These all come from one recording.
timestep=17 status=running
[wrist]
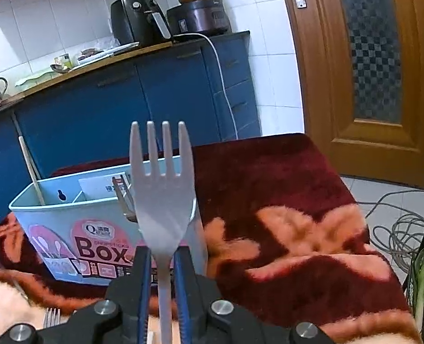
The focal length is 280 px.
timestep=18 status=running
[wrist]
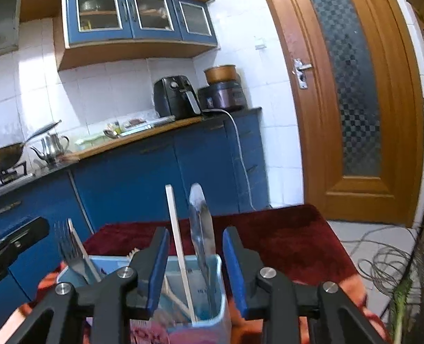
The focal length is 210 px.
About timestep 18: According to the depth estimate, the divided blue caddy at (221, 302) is 18.0 centimetres from the camera.
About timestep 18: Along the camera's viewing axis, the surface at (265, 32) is 118.1 centimetres out.
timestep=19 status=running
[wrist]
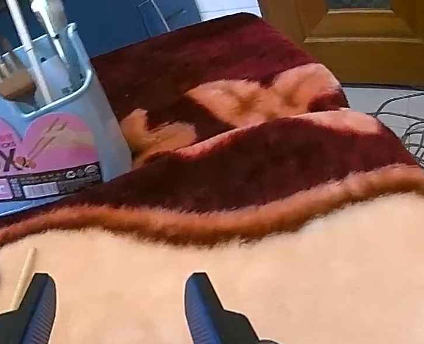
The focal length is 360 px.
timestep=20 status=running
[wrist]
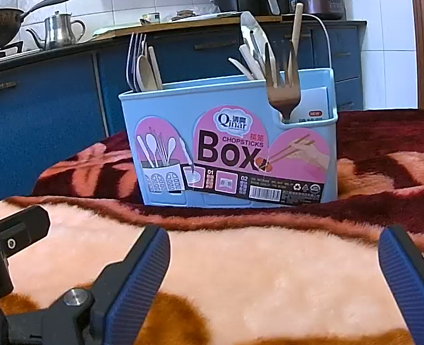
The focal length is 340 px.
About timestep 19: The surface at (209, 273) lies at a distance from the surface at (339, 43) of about 133.5 centimetres.
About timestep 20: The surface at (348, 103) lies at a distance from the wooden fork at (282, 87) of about 136.8 centimetres.
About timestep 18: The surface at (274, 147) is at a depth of 148.4 centimetres.
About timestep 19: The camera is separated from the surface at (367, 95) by 133.4 centimetres.
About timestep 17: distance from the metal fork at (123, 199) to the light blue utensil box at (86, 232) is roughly 7.1 centimetres
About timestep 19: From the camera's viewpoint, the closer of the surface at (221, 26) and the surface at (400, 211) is the surface at (400, 211).
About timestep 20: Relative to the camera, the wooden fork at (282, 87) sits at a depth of 23.4 centimetres.
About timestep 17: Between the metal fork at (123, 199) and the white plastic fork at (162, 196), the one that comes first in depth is the white plastic fork.
